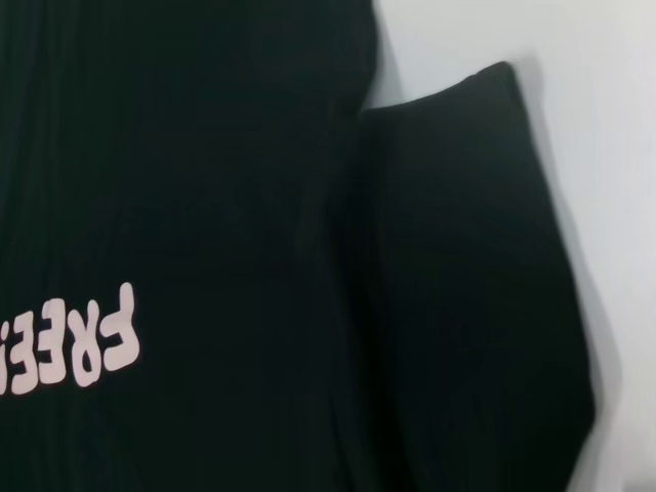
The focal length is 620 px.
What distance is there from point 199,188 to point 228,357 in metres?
0.091

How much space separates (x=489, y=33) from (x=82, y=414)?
305 millimetres

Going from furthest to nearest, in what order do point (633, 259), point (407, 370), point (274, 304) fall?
point (274, 304), point (407, 370), point (633, 259)

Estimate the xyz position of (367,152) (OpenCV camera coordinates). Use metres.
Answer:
(0.014, -0.039, 0.254)

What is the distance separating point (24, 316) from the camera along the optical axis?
43.5 cm

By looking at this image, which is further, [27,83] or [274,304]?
[27,83]

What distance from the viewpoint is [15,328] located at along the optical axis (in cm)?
44.0

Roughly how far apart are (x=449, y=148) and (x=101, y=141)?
0.813ft

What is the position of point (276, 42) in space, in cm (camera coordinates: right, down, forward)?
(-2.8, -9.8, 29.9)

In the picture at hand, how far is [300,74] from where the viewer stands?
11.28 inches

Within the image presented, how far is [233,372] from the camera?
29.2cm

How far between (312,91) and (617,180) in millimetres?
138

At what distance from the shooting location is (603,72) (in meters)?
0.204

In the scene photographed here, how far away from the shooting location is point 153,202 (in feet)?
1.147

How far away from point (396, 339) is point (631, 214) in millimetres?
93

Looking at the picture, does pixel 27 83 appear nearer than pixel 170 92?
No

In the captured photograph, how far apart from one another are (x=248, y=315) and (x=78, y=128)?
8.24 inches

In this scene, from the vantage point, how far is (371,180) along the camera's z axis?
0.252 metres

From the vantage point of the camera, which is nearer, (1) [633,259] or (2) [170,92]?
(1) [633,259]

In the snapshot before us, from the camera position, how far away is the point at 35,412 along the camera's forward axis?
40.9cm

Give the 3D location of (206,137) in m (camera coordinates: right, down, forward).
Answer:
(-0.067, -0.057, 0.325)

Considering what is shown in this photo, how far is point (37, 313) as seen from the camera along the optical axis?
0.422 metres

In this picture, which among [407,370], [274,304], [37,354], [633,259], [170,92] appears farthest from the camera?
[37,354]
